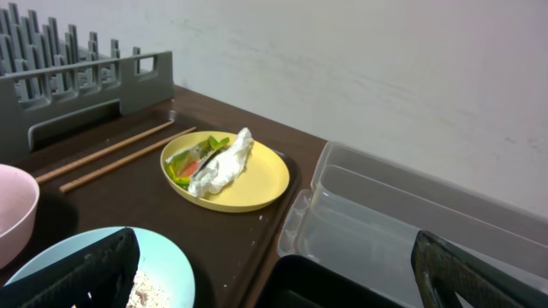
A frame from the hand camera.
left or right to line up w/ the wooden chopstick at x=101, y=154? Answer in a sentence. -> Relative to my fingers, the wooden chopstick at x=101, y=154 is on my left.
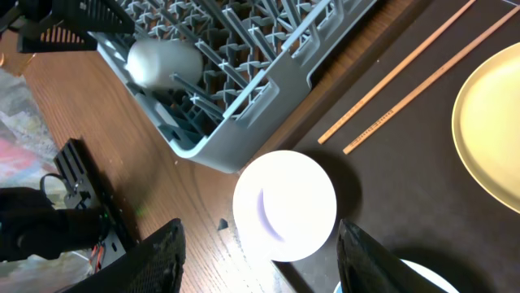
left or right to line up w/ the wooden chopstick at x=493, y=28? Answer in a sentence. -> Relative to my fingers, the wooden chopstick at x=493, y=28 is on my right.
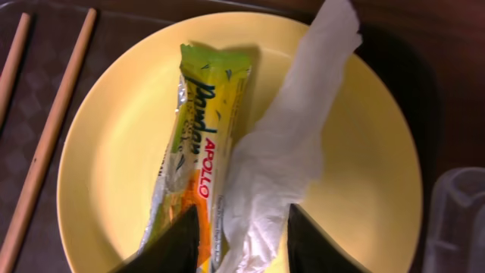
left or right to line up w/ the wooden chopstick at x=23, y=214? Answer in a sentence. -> Relative to my fingers, the wooden chopstick at x=23, y=214 is on my left.
